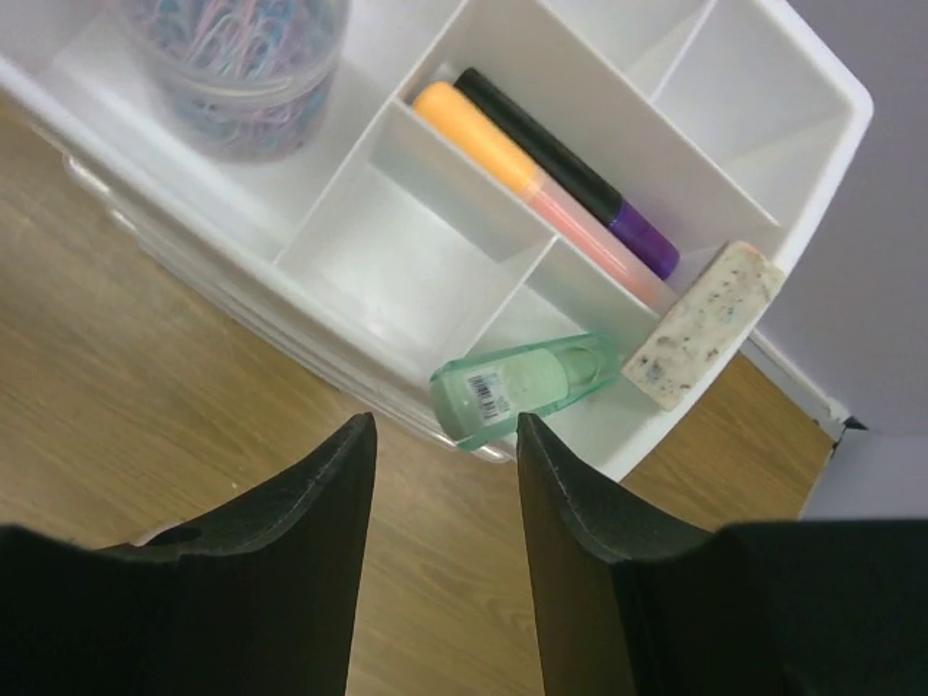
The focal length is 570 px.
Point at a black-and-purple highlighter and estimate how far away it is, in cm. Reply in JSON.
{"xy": [569, 170], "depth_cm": 20.2}
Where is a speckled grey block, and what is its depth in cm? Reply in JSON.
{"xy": [740, 283], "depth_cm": 16.8}
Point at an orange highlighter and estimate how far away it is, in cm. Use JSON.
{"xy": [440, 105], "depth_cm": 16.8}
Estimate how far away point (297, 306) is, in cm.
17.1
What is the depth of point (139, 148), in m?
0.173
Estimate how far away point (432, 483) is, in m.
0.410
